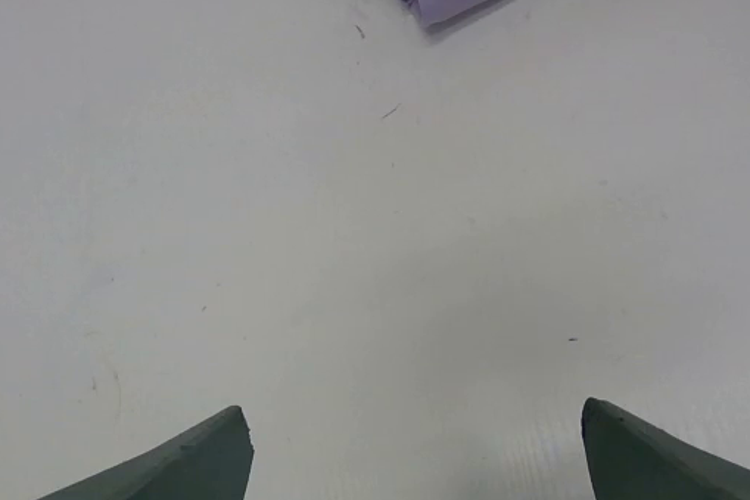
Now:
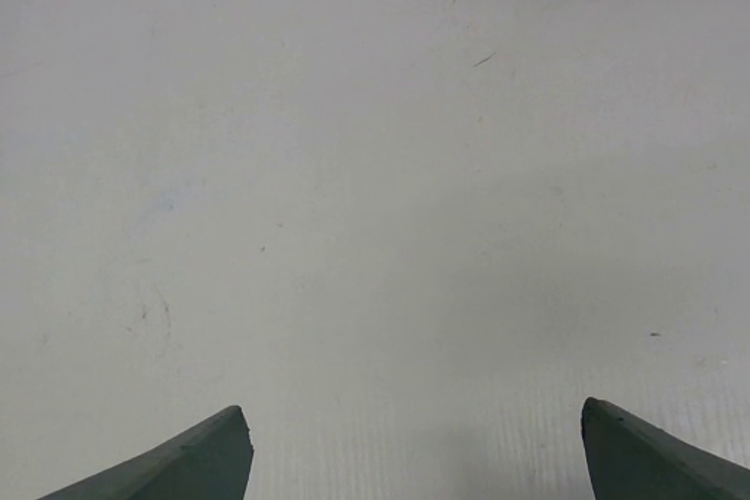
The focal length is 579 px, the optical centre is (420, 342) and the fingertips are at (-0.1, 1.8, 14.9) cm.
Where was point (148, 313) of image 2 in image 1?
[98, 384]
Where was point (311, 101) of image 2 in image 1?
[235, 165]
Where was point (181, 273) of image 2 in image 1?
[128, 341]
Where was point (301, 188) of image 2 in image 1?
[235, 246]
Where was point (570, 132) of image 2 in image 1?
[479, 170]
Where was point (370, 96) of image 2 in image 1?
[290, 155]
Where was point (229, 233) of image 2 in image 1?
[170, 297]
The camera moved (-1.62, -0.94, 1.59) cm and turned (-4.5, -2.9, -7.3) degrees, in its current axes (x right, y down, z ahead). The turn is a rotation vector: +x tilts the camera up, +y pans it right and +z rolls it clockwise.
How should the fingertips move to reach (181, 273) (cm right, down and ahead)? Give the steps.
Same point in image 1: (128, 341)
Lens distortion: small, but the parallax is too slight for a reliable depth
Estimated depth ≈ 35.0 cm
Right of the camera = (x - centre x) · depth / focal length = (181 - 420) · 35.0 / 579 = -14.4 cm
Down from the camera = (y - centre y) · depth / focal length = (273 - 342) · 35.0 / 579 = -4.2 cm
Offset = (right, down, depth) - fingertips = (-14.4, -4.2, 35.0) - (-0.1, 1.8, 14.9) = (-14.3, -6.0, 20.1) cm
Would the fingertips close on that exact spot? no
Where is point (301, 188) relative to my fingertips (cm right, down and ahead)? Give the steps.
Same point in image 1: (235, 246)
Lens distortion: small
Without the rotation = (235, 246) rotated by (4.5, 2.9, 7.3) degrees = (280, 179)
Parallax in x = 280 - 301 = -21 px
Pixels from centre = 280 - 420 = -140 px
Depth = (focal length · move right - pixels from centre · move ahead) / parallax = (579 · (-1.62) - (-140) · 1.59) / (-21) = (-937.98 - (-222.6)) / (-21) = -715.38 / (-21) = 34.1 cm
Right of the camera = (x - centre x) · depth / focal length = (301 - 420) · 34.1 / 579 = -7.0 cm
Down from the camera = (y - centre y) · depth / focal length = (188 - 342) · 34.1 / 579 = -9.1 cm
Offset = (right, down, depth) - fingertips = (-7.0, -9.1, 34.1) - (-0.1, 1.8, 14.9) = (-6.9, -10.9, 19.2) cm
Would the fingertips close on that exact spot? no
